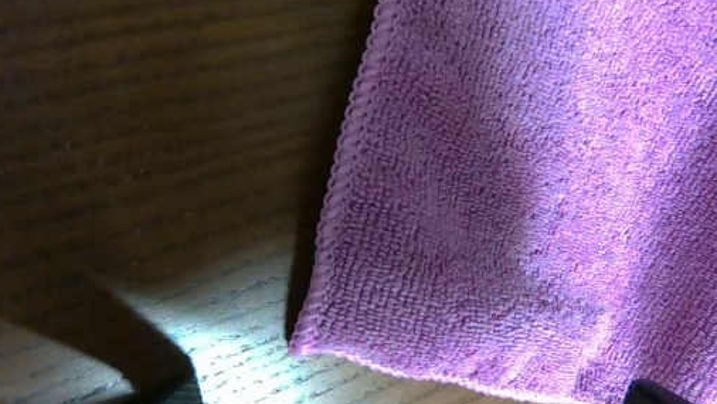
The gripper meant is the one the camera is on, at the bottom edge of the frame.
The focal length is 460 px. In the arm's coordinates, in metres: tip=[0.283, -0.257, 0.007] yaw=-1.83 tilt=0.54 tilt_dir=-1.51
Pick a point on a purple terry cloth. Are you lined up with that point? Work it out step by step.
Purple terry cloth: pixel (588, 223)
Spot straight below the gripper: (369, 365)
Offset right in the picture ≈ 0.072 m
Offset up in the picture ≈ 0.025 m
Picture right, in the arm's axes = (cos(yaw), sin(yaw)) = (cos(-1.83), sin(-1.83)) = (-0.256, -0.967)
Picture up, in the arm's axes = (-sin(yaw), cos(yaw)) = (0.967, -0.256)
Move = offset right × picture right + offset up × picture up = 0.072 × (-0.256, -0.967) + 0.025 × (0.967, -0.256) = (0.006, -0.076) m
New position = tip + move = (0.283, -0.257) + (0.006, -0.076) = (0.289, -0.333) m
Distance to move = √(0.006² + (-0.076)²) = 0.076 m
Lined up (within 0.02 m)? 0.076 ≥ 0.02, so no
